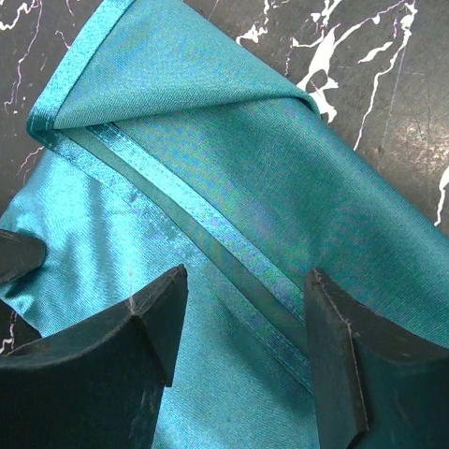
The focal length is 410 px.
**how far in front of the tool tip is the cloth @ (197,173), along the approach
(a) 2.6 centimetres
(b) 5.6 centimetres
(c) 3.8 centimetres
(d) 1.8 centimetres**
c

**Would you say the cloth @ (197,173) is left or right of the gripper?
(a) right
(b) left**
b

